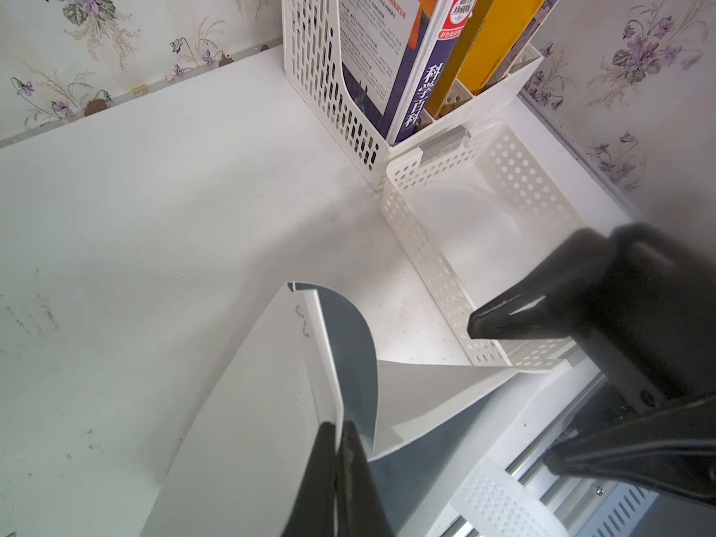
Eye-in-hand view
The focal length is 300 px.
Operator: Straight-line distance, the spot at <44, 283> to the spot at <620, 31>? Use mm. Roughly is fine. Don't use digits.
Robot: Nine hundred twenty-seven millimetres.
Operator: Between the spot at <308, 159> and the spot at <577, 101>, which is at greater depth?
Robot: The spot at <577, 101>.
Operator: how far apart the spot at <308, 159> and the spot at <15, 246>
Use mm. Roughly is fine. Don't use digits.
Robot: Four hundred millimetres.
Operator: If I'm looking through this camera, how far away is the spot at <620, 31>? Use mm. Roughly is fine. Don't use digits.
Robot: Five hundred twenty-six millimetres.
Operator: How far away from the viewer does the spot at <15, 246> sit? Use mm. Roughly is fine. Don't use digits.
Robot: Three hundred fifty-five millimetres.
